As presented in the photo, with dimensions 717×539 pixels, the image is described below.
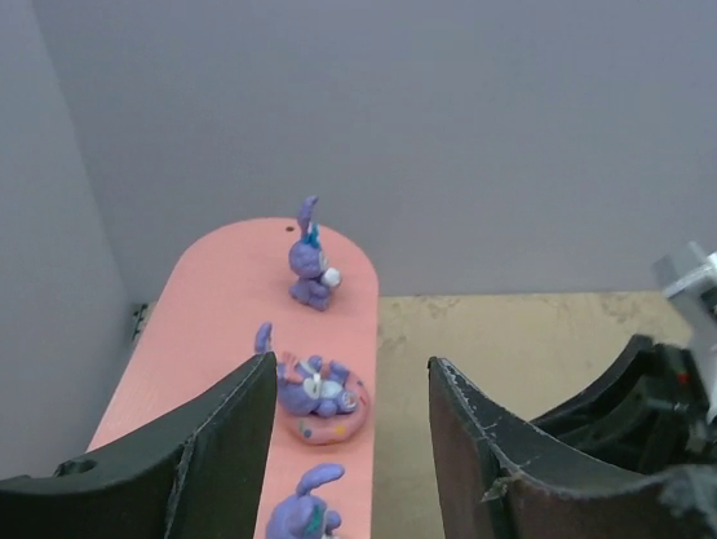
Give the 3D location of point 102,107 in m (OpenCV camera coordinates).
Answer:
(-0.340, -0.215, 0.685)

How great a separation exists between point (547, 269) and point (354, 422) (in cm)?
72.1

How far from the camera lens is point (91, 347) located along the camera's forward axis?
754 millimetres

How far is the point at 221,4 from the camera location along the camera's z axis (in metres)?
0.61

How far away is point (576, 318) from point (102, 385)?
0.83 m

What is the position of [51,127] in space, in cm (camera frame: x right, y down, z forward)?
(-37.9, -17.5, 63.5)

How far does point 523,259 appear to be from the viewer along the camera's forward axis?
0.92 meters

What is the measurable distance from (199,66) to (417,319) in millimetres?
536

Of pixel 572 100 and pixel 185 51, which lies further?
pixel 572 100

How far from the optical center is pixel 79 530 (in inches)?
1.97

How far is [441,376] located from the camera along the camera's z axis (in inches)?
4.84

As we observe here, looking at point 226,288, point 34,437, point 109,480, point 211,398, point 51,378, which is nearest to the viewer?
point 109,480

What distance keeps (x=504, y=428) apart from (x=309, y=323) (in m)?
0.33

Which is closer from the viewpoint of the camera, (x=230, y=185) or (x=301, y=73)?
(x=301, y=73)

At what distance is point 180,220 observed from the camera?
2.667 feet

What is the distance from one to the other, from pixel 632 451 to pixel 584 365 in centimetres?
66.8

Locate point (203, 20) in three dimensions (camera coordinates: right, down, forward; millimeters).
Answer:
(-188, -303, 623)

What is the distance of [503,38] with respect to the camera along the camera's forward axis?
0.66m

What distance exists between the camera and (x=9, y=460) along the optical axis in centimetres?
54.1

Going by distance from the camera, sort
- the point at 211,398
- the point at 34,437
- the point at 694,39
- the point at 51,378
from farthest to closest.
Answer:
the point at 694,39 > the point at 51,378 > the point at 34,437 > the point at 211,398

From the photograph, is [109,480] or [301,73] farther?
[301,73]

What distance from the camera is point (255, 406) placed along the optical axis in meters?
0.12

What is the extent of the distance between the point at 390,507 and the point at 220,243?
0.42m
